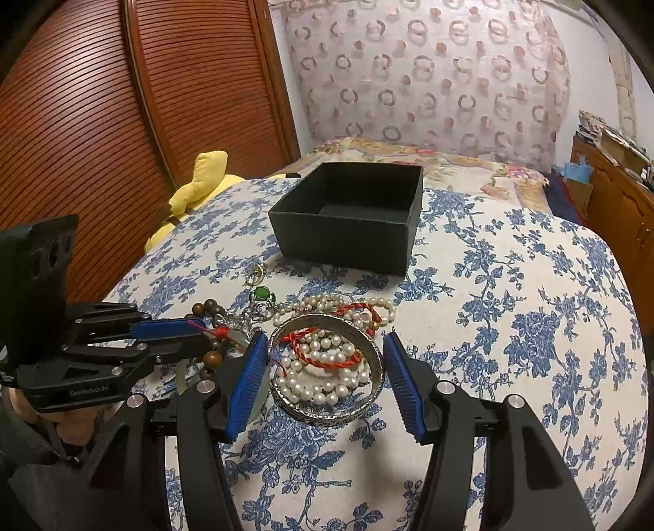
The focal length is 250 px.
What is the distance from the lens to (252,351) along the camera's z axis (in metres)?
0.101

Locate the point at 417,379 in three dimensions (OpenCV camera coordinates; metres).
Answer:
(0.033, 0.037, 0.081)

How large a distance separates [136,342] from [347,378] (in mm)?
140

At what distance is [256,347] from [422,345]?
0.119 m

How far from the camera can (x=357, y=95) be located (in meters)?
1.682

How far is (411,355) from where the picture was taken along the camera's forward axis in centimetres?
16.2

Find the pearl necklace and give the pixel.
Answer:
(327, 367)

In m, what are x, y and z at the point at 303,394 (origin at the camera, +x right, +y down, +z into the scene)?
(-0.014, 0.076, 0.147)

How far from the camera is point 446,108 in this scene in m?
1.452

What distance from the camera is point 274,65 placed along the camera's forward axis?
0.993 meters

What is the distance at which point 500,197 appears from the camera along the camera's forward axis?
31.45 inches

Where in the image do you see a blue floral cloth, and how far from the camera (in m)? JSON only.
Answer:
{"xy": [511, 327], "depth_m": 0.156}

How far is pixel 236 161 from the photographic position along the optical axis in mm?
1024

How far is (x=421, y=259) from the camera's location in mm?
227

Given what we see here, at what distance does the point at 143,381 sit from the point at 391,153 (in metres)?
1.403

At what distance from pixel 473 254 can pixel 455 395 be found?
19.3cm

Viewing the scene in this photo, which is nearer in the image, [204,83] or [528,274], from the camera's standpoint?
[528,274]

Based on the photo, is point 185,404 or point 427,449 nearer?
point 185,404

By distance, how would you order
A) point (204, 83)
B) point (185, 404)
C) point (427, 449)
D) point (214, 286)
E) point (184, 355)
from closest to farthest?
point (185, 404), point (427, 449), point (184, 355), point (214, 286), point (204, 83)
